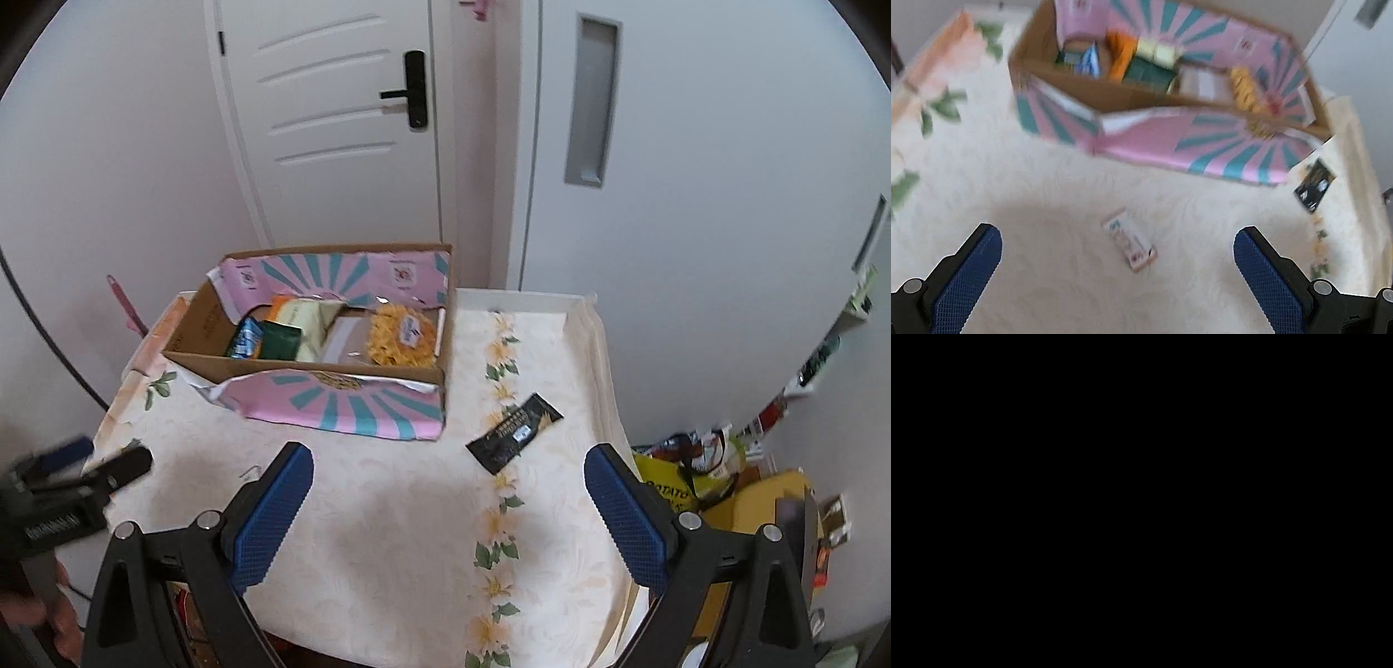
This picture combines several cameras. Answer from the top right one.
Width across the small white snack packet at [1130, 246], please. Report lengths in inches. Tell me briefly.
I'd put it at 1.1 inches.
Between the black snack bar at [1314, 185] and the small white snack packet at [1130, 246], what's the distance? Report lengths in inches. Tell me briefly.
I'd say 10.1 inches.
